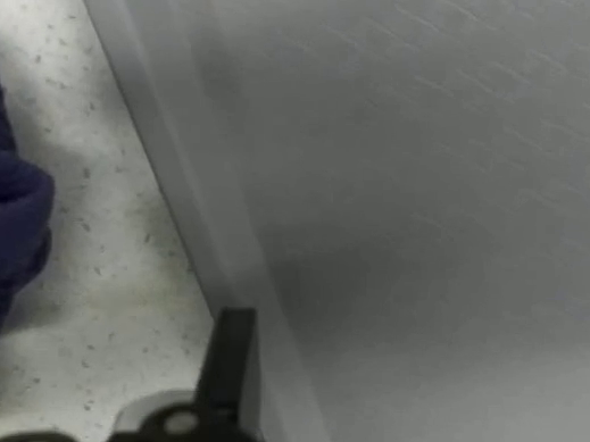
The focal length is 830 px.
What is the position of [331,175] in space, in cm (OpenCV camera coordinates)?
(1.2, -1.5, 27.4)

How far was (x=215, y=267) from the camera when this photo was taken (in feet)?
0.89

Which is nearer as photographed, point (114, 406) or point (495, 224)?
point (495, 224)

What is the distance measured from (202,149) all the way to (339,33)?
5.6 centimetres

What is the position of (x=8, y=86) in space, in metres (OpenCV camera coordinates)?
(-0.091, -0.042, 0.268)

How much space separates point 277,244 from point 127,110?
0.07 metres

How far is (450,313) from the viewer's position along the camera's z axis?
295mm

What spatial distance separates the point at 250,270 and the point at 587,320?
12.2 cm

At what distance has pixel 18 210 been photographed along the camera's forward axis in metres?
0.21

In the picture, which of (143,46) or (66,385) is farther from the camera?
(66,385)

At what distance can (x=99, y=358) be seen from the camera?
31.0 centimetres

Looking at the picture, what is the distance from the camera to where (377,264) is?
288mm

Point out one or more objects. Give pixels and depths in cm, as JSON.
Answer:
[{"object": "tray", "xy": [557, 128], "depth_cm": 26.5}]

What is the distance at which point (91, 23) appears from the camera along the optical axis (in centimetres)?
25.9

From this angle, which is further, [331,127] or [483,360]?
[483,360]

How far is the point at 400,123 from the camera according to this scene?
26.6cm

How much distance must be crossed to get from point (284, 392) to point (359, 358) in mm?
30

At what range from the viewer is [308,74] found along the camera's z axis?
10.26 inches
